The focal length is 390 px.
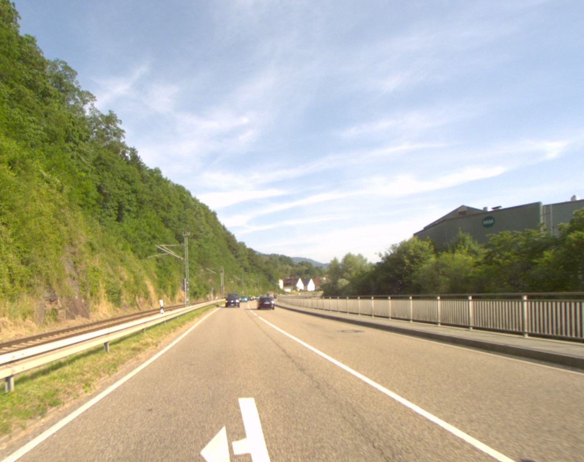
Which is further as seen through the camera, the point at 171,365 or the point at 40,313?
the point at 40,313

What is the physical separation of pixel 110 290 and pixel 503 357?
33.9m

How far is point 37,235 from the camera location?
73.8 ft

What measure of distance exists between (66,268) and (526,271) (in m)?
47.0

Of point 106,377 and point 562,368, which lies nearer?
point 106,377

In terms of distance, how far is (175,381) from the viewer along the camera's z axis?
23.1 ft

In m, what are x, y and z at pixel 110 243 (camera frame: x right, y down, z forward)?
(-21.58, 1.33, 43.51)

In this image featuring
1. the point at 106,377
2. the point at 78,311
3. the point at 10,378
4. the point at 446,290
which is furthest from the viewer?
the point at 446,290

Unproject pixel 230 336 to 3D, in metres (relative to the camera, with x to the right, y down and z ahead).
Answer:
(-2.53, 4.15, 14.75)

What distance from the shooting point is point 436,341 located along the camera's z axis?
12.7 metres

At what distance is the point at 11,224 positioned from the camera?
20.8m

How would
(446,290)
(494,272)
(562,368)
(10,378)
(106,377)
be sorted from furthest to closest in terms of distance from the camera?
(446,290), (494,272), (562,368), (106,377), (10,378)

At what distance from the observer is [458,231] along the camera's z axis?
77.6 meters

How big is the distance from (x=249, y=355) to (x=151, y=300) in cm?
4450

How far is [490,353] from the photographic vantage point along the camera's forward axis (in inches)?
404

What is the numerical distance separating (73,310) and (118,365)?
21.3 meters

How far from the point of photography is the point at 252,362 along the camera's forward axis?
30.0 feet

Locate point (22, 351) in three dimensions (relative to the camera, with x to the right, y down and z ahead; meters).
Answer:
(-9.53, 4.12, 11.89)

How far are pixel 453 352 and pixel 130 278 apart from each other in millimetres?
41978

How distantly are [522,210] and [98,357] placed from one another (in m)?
74.3

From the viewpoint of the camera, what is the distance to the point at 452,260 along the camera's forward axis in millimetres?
59588

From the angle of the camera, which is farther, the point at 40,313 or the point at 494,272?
the point at 494,272

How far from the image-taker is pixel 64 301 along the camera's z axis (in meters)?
24.2
